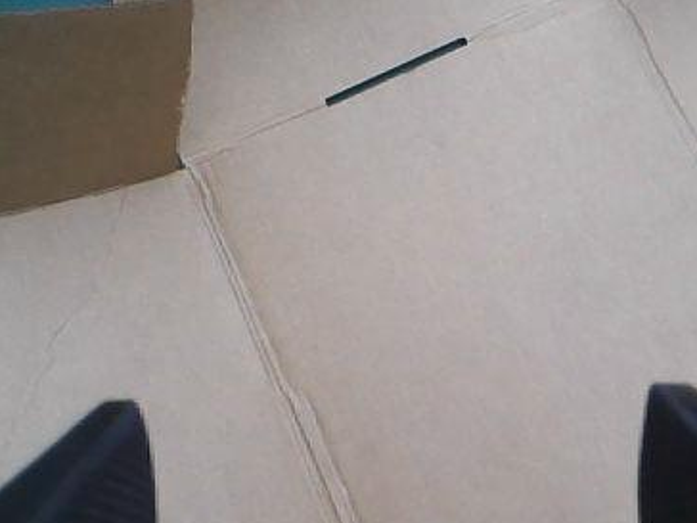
### Please tell me the depth of point (242, 136) as seen from the camera. A rough figure will do. Tell me briefly.
In camera coordinates, point (242, 136) has a depth of 374 millimeters.

### Please tell me the depth of point (219, 265) as seen from the camera. A rough figure will do. Tell me briefly.
In camera coordinates, point (219, 265) has a depth of 365 millimeters.

### Please tell me the depth of point (85, 219) as seen from the camera. A rough figure will do. Tell me briefly.
In camera coordinates, point (85, 219) has a depth of 358 millimeters.

